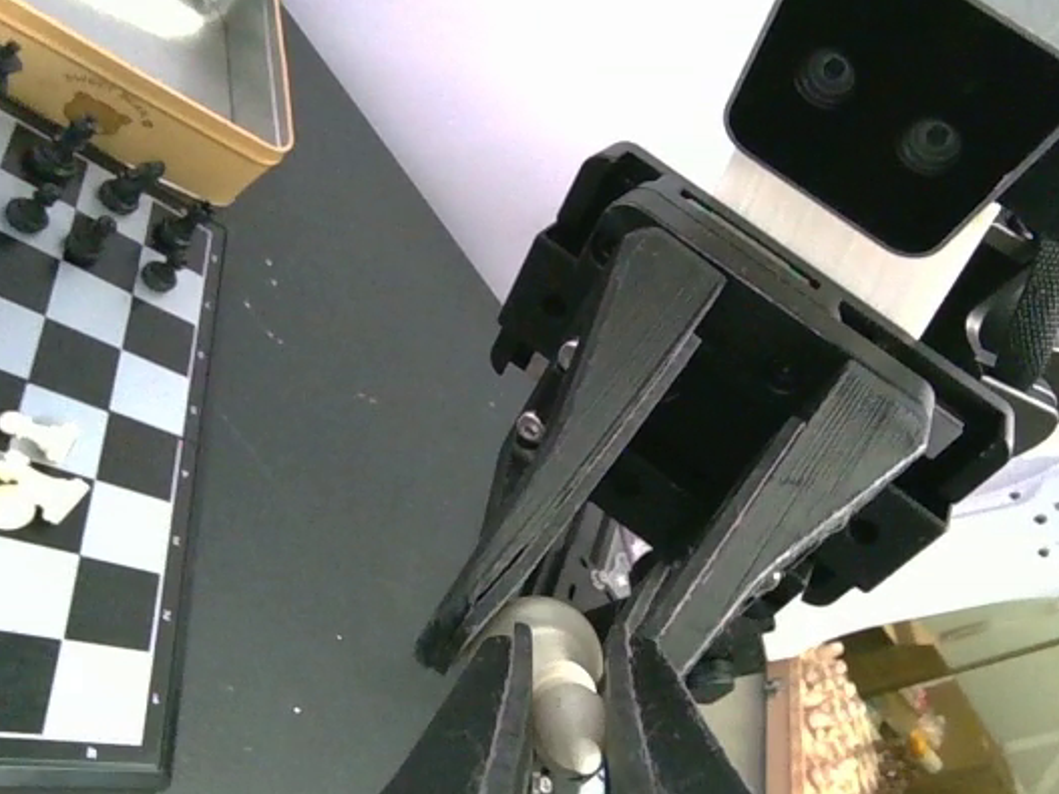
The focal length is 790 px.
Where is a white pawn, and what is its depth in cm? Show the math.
Pixel: (53, 439)
Endpoints: (10, 410), (71, 449)
Size in pixels = √((71 - 10)² + (449 - 410)²) = 72 px
True size ≈ 2.5 cm
Distance = focal length × true size / size in pixels = 790 × 2.5 / 72 = 27.4 cm
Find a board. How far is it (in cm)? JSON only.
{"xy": [53, 626], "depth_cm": 26.9}
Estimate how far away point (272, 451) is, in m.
0.405
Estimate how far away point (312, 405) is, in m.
0.444
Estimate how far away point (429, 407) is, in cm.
53.8
